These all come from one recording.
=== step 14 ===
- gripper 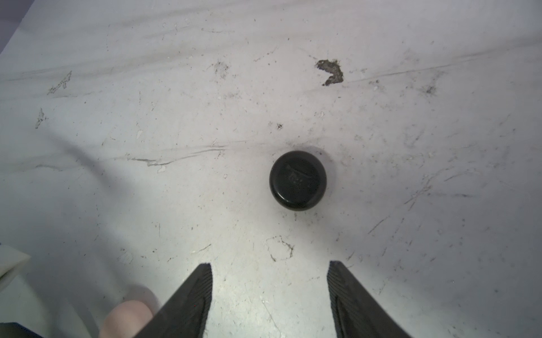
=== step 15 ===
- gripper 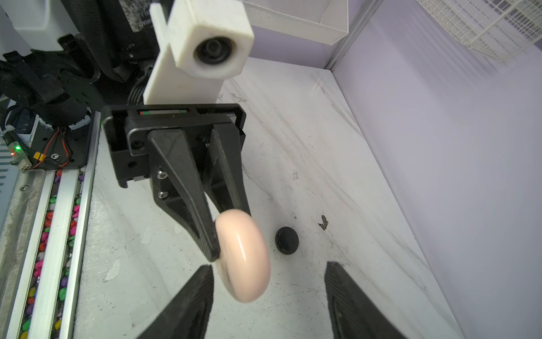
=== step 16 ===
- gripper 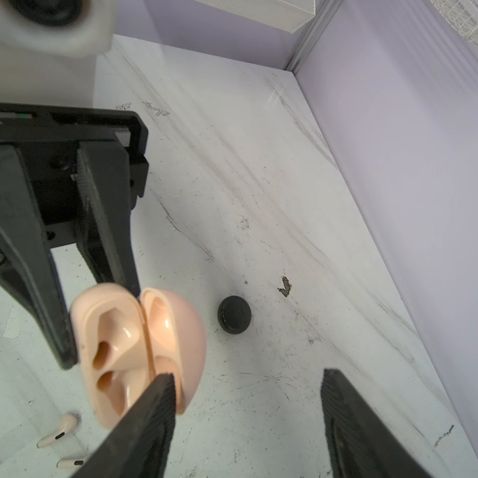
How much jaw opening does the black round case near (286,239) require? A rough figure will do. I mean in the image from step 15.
around 5 centimetres
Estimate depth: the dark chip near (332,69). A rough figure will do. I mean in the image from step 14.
around 19 centimetres
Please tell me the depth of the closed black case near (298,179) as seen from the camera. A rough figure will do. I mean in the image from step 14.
around 16 centimetres
